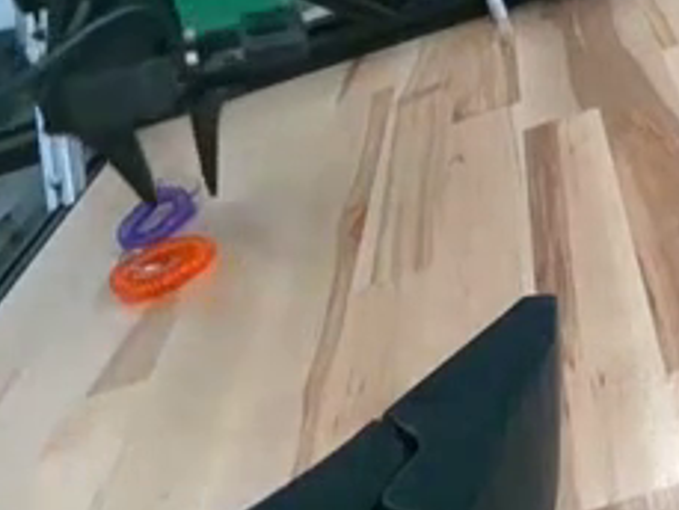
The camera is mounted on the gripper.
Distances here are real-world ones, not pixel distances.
Measured point to point, the point at (618, 348) and the point at (674, 31) are 285 mm apart.
How much farther the point at (300, 185) is than the point at (152, 419) from the camera: 139 mm.
In this image, the depth of the point at (464, 143) is roughly 540 mm.
Comparing the point at (662, 493) with the point at (630, 381), the nearer to the camera is the point at (662, 493).
